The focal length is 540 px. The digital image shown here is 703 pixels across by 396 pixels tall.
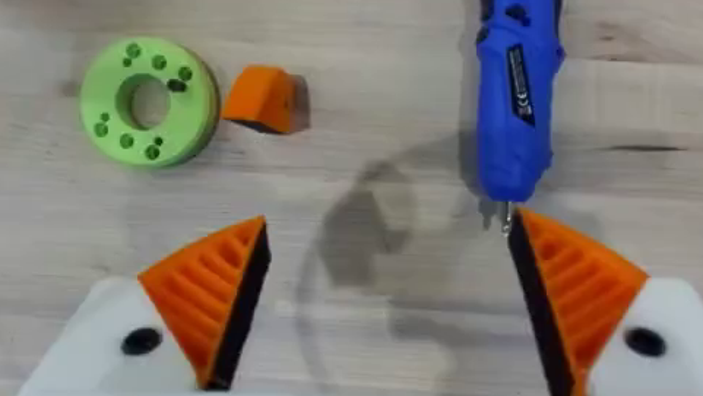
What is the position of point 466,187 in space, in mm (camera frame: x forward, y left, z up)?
(367, -80, 7)

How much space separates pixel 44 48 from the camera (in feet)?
1.284

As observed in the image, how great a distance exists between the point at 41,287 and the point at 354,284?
0.227 metres

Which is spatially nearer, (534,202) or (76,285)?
(534,202)

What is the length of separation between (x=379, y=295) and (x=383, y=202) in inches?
2.60

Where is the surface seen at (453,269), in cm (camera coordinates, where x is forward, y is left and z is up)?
(37.0, -7.1, -5.0)

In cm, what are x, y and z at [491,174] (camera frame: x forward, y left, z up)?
(32.8, -8.7, 1.5)

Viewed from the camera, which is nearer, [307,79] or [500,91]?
[500,91]

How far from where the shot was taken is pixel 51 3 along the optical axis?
0.390m

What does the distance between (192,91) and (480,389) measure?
28.4cm

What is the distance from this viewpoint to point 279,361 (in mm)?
383

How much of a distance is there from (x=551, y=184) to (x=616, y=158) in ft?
0.154

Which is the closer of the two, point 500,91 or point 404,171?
point 500,91

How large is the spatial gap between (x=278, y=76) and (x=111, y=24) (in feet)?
0.477

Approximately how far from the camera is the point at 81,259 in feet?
1.293

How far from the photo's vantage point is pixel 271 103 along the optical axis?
12.50 inches

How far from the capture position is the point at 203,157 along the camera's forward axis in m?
0.384

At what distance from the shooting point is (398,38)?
14.51 inches

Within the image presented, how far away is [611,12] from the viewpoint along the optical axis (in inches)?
13.98

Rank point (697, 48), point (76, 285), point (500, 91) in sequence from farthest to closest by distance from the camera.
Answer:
point (76, 285), point (697, 48), point (500, 91)

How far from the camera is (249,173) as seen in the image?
0.381m

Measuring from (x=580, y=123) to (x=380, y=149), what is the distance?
0.454ft

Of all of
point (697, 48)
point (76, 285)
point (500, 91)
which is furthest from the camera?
point (76, 285)
